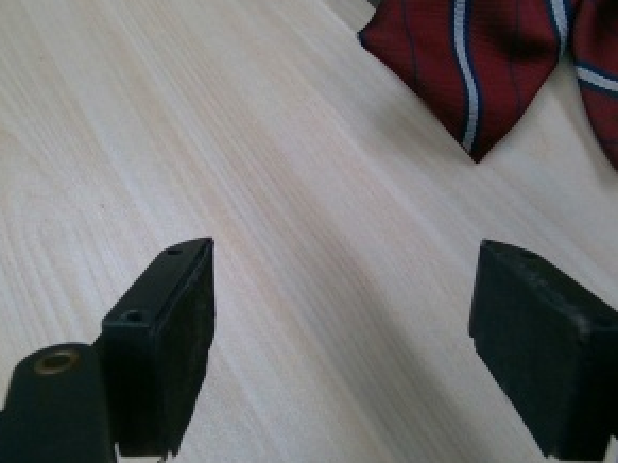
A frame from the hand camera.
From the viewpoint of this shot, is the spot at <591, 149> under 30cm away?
Yes
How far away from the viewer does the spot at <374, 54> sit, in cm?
14.6cm
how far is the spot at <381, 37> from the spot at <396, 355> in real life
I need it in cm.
10.1cm
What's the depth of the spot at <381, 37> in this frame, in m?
0.145m
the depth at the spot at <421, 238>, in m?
0.159m
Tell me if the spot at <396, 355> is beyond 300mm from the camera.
No
